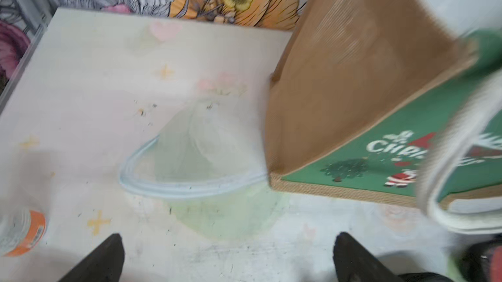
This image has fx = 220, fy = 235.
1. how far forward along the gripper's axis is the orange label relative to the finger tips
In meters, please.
Roughly 0.093 m.
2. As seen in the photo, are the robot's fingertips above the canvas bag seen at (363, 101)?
No.
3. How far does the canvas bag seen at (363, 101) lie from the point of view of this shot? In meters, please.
Roughly 0.143 m.
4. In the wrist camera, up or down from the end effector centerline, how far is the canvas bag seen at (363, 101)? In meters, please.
0.036 m up.
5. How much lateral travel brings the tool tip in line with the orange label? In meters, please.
0.196 m left.
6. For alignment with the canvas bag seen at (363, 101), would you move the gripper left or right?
Right.
